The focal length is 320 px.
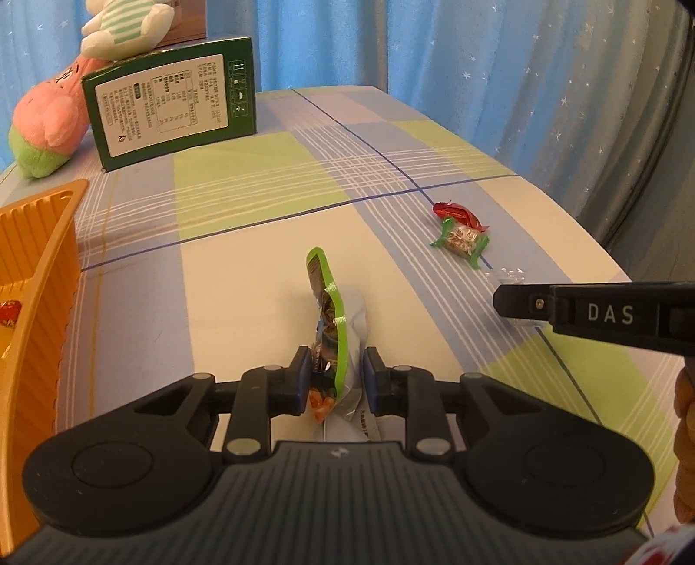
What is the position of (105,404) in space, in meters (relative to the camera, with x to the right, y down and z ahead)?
(-0.135, 0.075, 0.140)

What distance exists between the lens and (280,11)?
513mm

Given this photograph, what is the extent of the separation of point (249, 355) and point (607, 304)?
0.570 ft

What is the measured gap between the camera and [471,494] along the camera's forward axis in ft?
0.15

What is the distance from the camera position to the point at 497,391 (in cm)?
8.3

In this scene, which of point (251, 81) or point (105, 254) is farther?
point (251, 81)

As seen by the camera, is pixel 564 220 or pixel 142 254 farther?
pixel 564 220

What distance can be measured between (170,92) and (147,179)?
10.5 cm

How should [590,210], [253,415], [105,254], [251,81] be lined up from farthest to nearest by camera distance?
1. [590,210]
2. [251,81]
3. [105,254]
4. [253,415]

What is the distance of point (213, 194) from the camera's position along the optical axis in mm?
278

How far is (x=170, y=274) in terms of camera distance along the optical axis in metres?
0.21

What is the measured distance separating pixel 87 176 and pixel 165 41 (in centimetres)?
22.3

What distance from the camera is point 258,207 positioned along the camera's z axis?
267mm

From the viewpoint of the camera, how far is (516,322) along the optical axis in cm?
20.2

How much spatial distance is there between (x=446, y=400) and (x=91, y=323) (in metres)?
0.22

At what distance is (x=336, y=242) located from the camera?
0.799 feet

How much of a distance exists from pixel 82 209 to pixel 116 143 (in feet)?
0.30

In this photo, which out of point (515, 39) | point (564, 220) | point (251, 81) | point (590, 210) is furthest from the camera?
point (590, 210)

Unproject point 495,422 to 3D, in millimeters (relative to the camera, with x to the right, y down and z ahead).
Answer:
(37, 35, 65)

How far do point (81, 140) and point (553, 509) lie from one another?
1.854 ft

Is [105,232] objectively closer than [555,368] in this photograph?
No

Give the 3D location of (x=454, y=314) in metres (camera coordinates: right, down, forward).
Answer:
(0.076, 0.026, 0.204)

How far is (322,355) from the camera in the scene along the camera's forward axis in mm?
135
